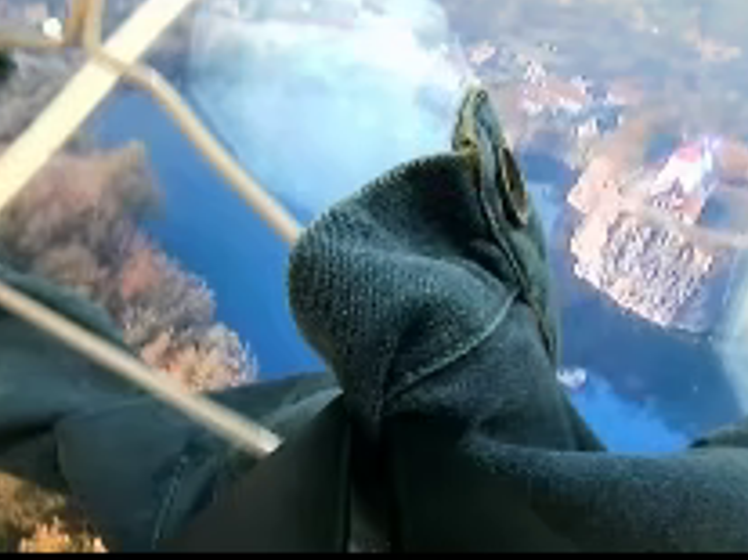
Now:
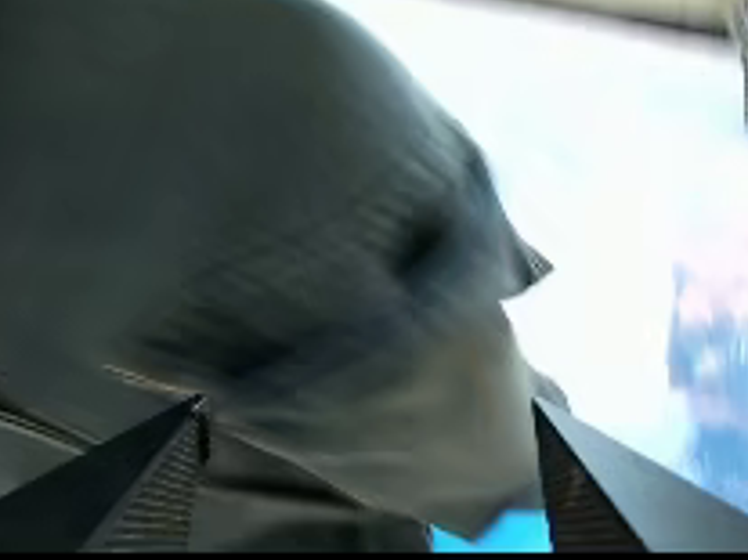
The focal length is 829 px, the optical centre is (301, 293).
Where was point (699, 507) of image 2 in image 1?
on the gripper
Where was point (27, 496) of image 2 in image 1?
on the gripper
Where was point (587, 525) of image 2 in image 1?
on the gripper
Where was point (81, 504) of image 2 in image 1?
on the gripper
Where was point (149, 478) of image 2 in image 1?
on the gripper
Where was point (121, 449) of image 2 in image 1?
on the gripper
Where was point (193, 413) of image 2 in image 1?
on the gripper
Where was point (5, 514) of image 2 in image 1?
on the gripper
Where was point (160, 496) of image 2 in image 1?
on the gripper
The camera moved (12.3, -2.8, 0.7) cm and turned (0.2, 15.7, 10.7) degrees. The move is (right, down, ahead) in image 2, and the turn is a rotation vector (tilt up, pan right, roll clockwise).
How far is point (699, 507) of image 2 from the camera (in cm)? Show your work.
Same point in image 1: it moves with the camera, so can't triangulate
Depth by eye ≈ 11.5 cm
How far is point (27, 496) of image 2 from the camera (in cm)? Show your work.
Same point in image 1: it moves with the camera, so can't triangulate
Depth by eye ≈ 11.7 cm
